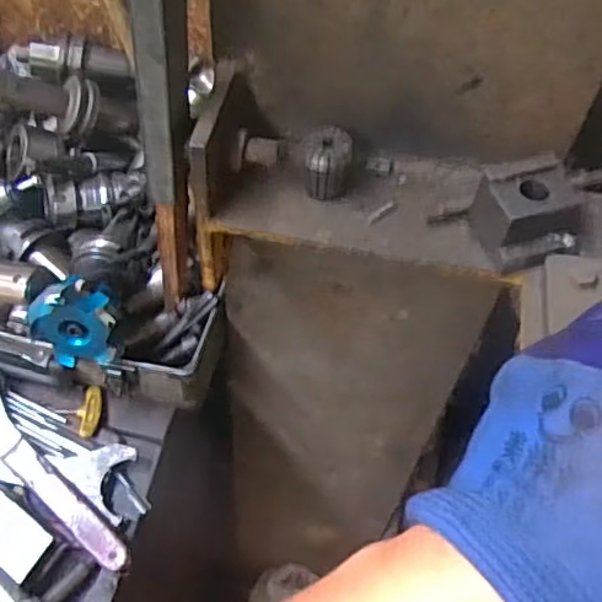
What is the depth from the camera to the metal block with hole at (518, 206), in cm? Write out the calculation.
Opposite edges: (525, 158), (525, 268)
Actual span across the line of sight ≈ 6.4 cm
Apparent span = 268 − 158 = 110 px
Focal length ≈ 710 px
Depth = focal length × actual span ÷ apparent span = 710 × 6.4 ÷ 110 = 41.3 cm
